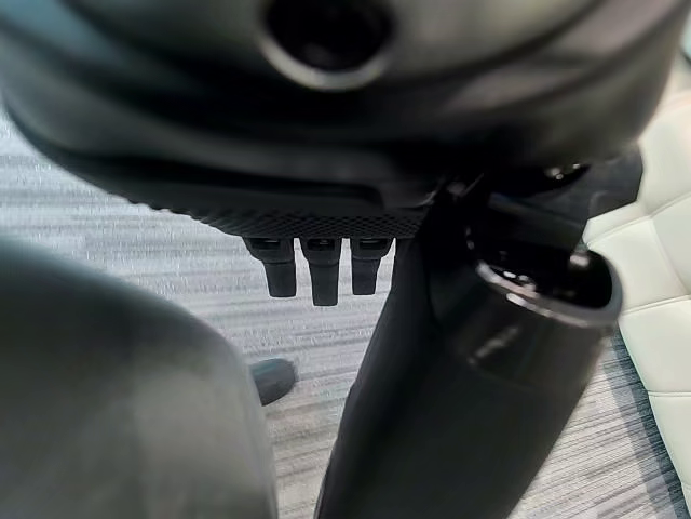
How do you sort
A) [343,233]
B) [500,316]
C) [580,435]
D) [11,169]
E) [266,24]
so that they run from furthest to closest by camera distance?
[580,435] → [11,169] → [343,233] → [500,316] → [266,24]

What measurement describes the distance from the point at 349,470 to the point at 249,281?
0.540 metres

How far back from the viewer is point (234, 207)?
0.242ft

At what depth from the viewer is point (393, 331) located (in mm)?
81

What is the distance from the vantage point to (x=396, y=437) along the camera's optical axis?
7.9cm

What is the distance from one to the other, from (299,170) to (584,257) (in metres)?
0.061

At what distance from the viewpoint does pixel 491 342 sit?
6.7 cm

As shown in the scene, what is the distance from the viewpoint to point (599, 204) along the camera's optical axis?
0.068m

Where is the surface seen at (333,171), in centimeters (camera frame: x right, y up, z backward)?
(-0.5, 1.9, -6.3)

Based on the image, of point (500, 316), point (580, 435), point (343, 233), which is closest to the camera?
point (500, 316)

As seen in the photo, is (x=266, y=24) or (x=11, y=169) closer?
(x=266, y=24)

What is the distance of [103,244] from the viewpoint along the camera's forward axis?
1.802 feet

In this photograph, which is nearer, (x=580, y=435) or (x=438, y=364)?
(x=438, y=364)

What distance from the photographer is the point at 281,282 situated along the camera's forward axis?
14.5 centimetres

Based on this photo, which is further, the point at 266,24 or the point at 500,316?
the point at 500,316

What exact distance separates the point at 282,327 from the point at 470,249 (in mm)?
555

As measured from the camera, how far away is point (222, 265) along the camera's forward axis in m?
0.586

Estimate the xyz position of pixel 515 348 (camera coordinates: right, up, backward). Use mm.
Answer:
(31, -15, -65)

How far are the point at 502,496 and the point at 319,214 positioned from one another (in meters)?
0.079

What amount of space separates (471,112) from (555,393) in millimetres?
56

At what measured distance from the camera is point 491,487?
7.5cm

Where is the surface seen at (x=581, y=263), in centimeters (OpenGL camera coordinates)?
(4.6, 0.2, -6.8)

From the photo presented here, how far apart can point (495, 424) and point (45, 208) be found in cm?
73.8
